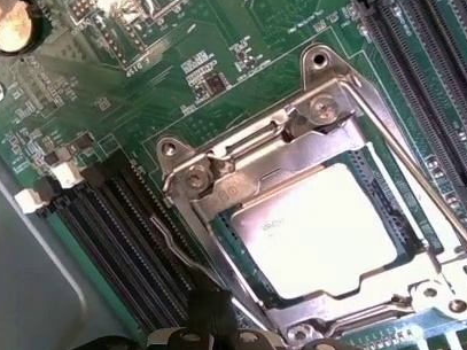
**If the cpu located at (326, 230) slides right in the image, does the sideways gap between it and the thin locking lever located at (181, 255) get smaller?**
No.

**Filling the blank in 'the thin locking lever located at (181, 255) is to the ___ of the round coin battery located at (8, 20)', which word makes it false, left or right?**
Left.

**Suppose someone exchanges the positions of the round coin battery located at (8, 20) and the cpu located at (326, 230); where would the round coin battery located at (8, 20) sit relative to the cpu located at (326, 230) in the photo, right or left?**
Right.

